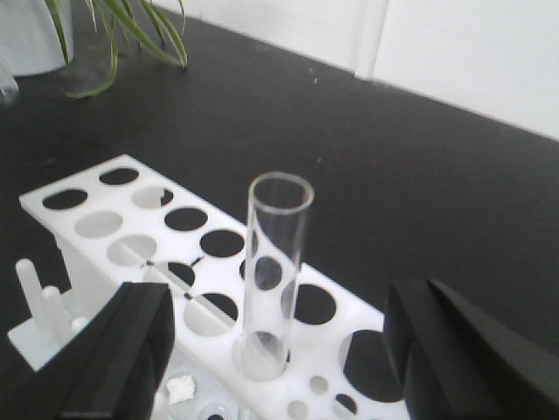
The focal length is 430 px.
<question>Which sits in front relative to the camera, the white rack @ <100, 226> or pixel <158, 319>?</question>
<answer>pixel <158, 319></answer>
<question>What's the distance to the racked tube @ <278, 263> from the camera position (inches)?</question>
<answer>5.3 inches</answer>
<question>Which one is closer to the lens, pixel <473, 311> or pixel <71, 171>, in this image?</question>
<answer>pixel <473, 311></answer>
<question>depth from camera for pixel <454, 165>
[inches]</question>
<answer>20.2 inches</answer>
